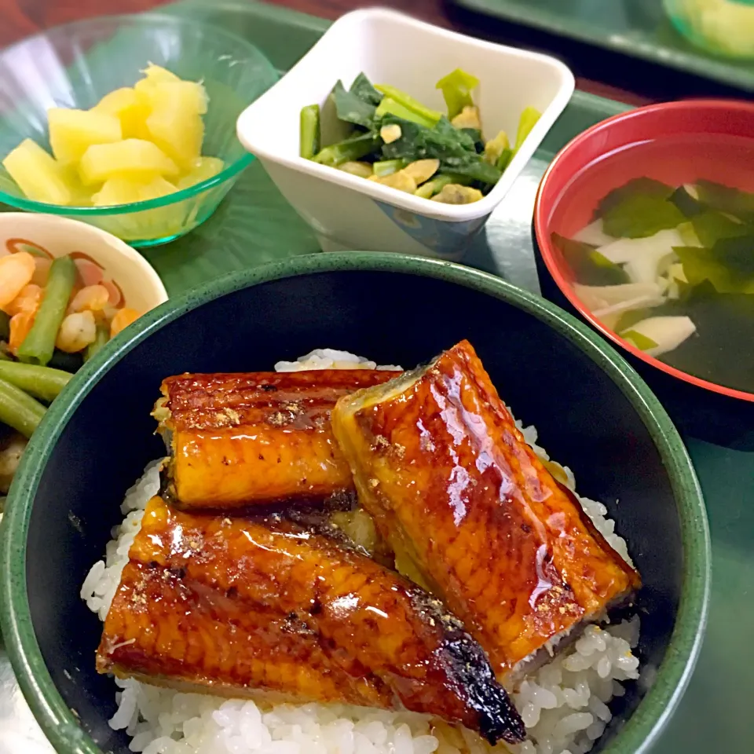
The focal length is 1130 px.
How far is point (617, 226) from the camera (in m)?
0.345
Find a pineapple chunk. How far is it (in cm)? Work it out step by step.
Location: (125, 161)
Edges: (78, 164), (171, 159)
Apparent span = √((171 − 78)² + (164 − 159)²) = 93 px
Physical span ≈ 2.8 cm
Depth = focal length × physical span / apparent span = 1130 × 2.8 / 93 = 34.0 cm
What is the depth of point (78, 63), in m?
0.388
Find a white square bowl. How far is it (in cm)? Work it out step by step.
Location: (416, 76)
Edges: (270, 173), (567, 69)
Apparent span = √((567 − 270)² + (173 − 69)²) = 315 px
Physical span ≈ 9.6 cm
Depth = focal length × physical span / apparent span = 1130 × 9.6 / 315 = 34.4 cm
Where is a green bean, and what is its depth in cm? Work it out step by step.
Location: (49, 313)
Edges: (32, 363), (69, 257)
Apparent span = √((69 − 32)² + (363 − 257)²) = 112 px
Physical span ≈ 3.2 cm
Depth = focal length × physical span / apparent span = 1130 × 3.2 / 112 = 32.3 cm
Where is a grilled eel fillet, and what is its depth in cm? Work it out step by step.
Location: (291, 623)
Edges: (122, 579), (514, 708)
Apparent span = √((514 − 122)² + (708 − 579)²) = 413 px
Physical span ≈ 8.7 cm
Depth = focal length × physical span / apparent span = 1130 × 8.7 / 413 = 23.8 cm
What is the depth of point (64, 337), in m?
0.323
